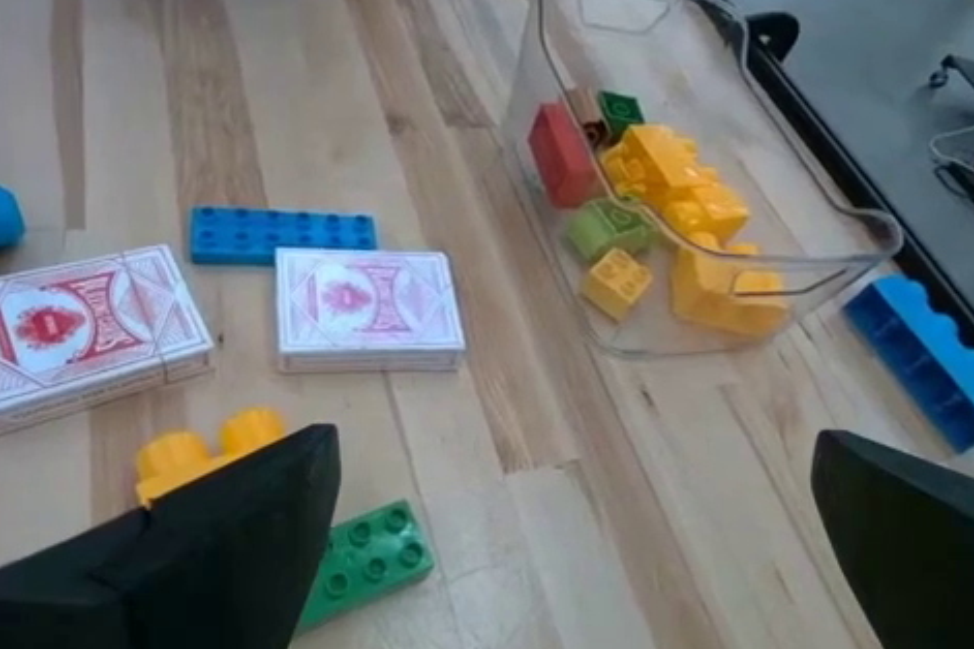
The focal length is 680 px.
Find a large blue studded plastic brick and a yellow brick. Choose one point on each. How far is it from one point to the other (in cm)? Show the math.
Large blue studded plastic brick: at (238, 234), depth ≈ 35.6 cm
Yellow brick: at (615, 282), depth ≈ 39.6 cm
Offset in the image plane ≈ 20.6 cm
Depth offset = 39.6 − 35.6 = 4.0 cm
Distance = √(offset in the image plane² + depth offset²) = √(20.6² + 4.0²) = 21.0 cm
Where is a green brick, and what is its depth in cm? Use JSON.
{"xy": [377, 561], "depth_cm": 27.5}
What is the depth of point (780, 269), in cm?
35.1
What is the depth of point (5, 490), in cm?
26.3
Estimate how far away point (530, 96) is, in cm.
45.5
